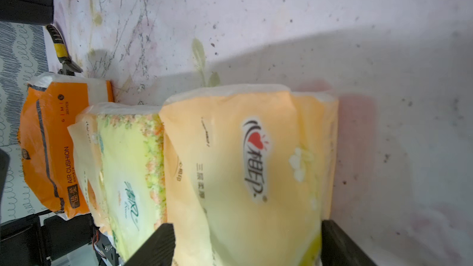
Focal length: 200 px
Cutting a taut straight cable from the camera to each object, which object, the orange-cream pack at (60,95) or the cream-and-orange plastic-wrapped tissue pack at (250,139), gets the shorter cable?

The cream-and-orange plastic-wrapped tissue pack

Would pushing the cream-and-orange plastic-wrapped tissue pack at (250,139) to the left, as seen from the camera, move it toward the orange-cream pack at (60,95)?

Yes

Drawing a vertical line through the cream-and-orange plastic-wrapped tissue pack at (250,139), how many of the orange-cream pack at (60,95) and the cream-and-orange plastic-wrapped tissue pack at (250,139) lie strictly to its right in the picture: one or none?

None

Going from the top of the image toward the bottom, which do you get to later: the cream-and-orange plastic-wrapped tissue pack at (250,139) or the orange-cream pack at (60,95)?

The cream-and-orange plastic-wrapped tissue pack

